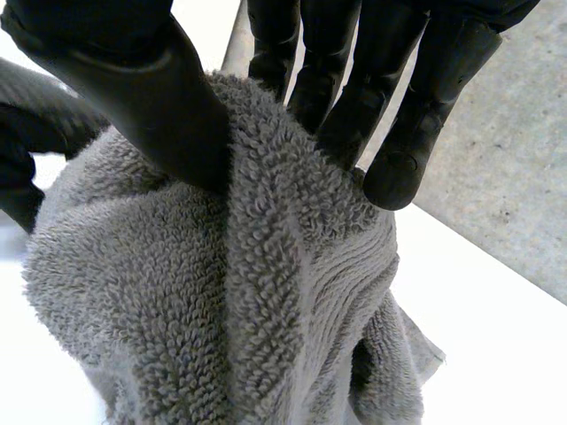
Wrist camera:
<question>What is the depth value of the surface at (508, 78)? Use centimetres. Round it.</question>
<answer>It's 57 cm away.</answer>
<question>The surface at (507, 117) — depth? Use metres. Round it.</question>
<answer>It's roughly 0.58 m from the lens.</answer>
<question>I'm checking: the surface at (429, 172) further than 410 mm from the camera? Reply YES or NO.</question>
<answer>YES</answer>
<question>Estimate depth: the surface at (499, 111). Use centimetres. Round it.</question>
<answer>It's about 59 cm away.</answer>
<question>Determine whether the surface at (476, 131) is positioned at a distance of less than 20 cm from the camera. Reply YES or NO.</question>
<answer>NO</answer>
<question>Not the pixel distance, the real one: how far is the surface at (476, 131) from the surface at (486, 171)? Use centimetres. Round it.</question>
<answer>They're about 7 cm apart.</answer>
